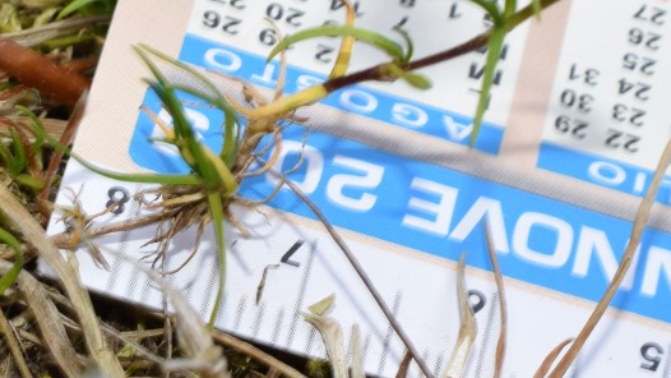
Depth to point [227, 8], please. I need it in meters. around 0.087 m
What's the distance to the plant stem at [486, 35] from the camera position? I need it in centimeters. around 7.3 cm
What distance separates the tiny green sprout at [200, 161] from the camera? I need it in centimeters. around 8.0 cm
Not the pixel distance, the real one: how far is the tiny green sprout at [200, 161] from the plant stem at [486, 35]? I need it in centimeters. around 1.8 cm
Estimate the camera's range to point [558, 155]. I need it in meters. around 0.088 m
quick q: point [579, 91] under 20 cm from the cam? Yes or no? yes
